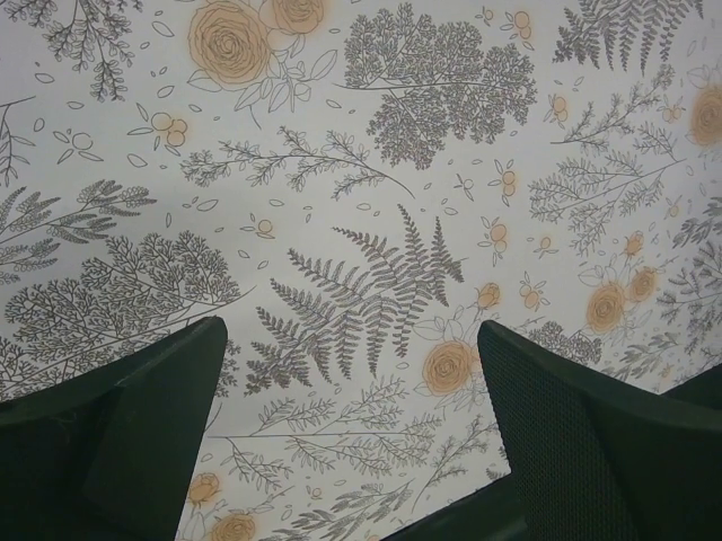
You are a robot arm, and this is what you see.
Where along the depth axis is the spot at (x=184, y=303), counting from the camera? Answer: 9.2 inches.
Where along the depth axis is the spot at (x=477, y=97), counting from the camera? Answer: 10.6 inches.
Where along the depth axis is the spot at (x=511, y=145), counting from the camera? Answer: 11.3 inches.
Where along the depth axis is the spot at (x=358, y=387), counting from the camera? Answer: 11.2 inches.
Where along the depth axis is the spot at (x=89, y=20), counting from the camera? Answer: 7.7 inches.
Where along the depth axis is the spot at (x=159, y=353), counting from the camera? Answer: 4.2 inches.
Please report the distance between the lens and the spot at (x=52, y=176). Answer: 8.0 inches.
